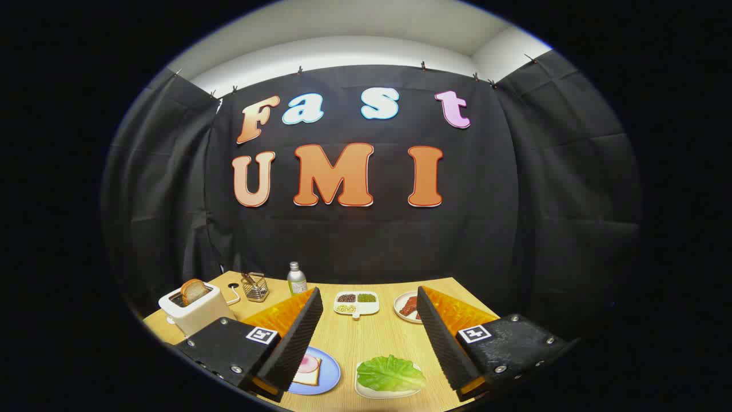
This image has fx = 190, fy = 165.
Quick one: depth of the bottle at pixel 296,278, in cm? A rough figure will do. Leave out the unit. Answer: 56
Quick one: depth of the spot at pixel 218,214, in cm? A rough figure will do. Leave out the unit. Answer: 90
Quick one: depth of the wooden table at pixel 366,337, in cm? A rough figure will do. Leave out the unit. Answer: 43
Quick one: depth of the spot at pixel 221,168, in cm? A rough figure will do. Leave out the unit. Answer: 88
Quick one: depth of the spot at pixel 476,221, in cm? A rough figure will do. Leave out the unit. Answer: 84
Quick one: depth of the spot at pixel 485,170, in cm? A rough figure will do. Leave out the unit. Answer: 81
